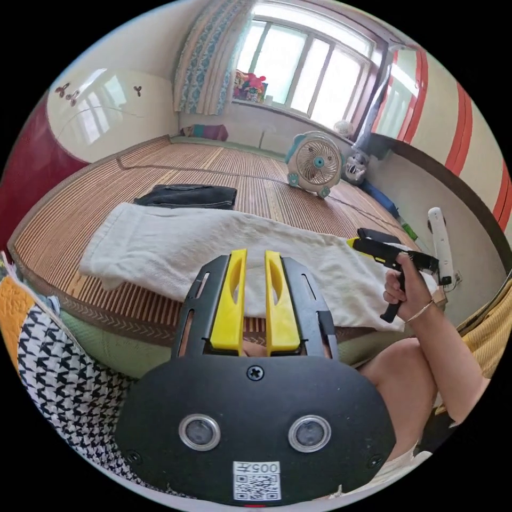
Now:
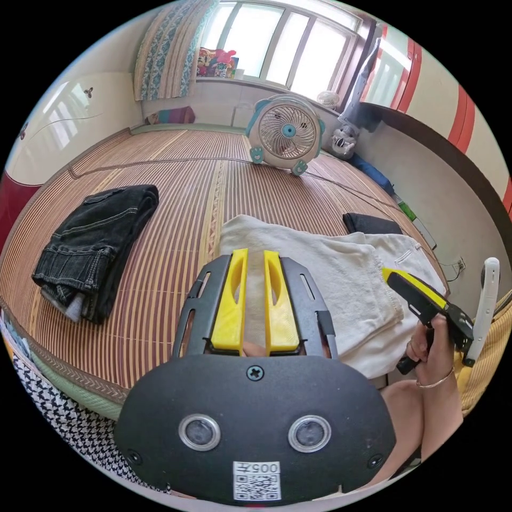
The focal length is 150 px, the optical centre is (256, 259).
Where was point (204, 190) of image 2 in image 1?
[263, 200]
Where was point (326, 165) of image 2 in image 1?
[342, 190]
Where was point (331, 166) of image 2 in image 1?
[345, 191]
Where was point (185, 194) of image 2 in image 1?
[251, 201]
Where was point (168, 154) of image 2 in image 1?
[219, 167]
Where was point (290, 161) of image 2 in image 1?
[317, 186]
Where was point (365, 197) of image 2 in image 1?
[373, 217]
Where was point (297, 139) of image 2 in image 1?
[324, 169]
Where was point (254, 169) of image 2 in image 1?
[292, 190]
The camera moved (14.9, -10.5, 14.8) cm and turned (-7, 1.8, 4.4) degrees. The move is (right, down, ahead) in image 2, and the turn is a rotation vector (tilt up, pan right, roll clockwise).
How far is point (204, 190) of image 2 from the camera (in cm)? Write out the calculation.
Same point in image 1: (263, 200)
Lens distortion: too large to triangulate
Depth by eye ≈ 41.8 cm
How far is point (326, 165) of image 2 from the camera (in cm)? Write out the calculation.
Same point in image 1: (342, 190)
Lens distortion: too large to triangulate
Depth by eye ≈ 98.9 cm
